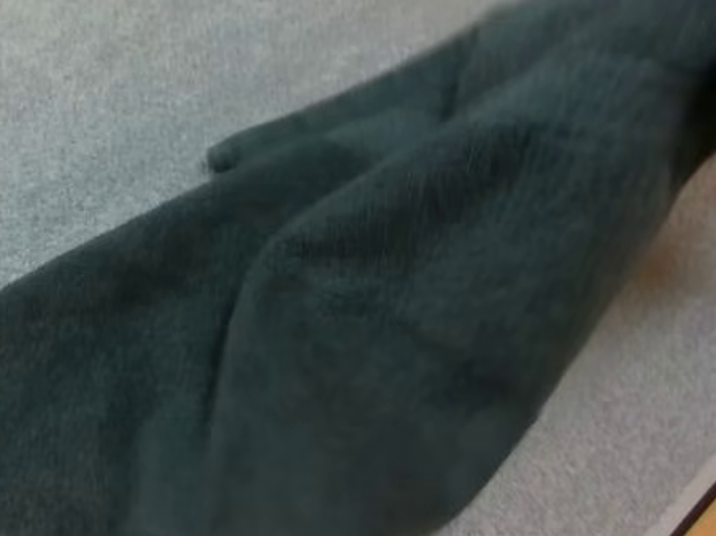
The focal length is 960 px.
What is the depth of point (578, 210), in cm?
37.8
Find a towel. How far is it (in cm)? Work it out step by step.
Location: (251, 390)
Edges: (213, 148), (511, 446)
Span in the image = sqrt((511 - 213)**2 + (446 - 148)**2) = 421 px
True span ~ 17.7 cm
Distance from the camera = focal length * true span / span in the image = 960 * 17.7 / 421 = 40.4 cm
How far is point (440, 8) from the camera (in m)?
0.47
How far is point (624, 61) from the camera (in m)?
0.38
